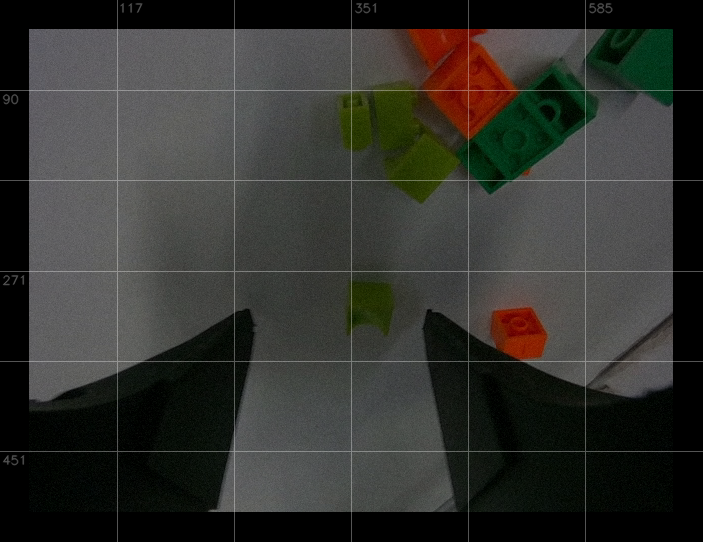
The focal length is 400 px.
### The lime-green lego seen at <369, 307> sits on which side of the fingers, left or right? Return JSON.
{"estimate": "right"}

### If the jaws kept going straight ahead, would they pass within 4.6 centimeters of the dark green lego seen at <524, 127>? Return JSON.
{"estimate": false}

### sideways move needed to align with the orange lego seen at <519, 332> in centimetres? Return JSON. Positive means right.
{"right_cm": 7.0}

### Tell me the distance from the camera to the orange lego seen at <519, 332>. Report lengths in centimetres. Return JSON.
{"estimate_cm": 15.1}

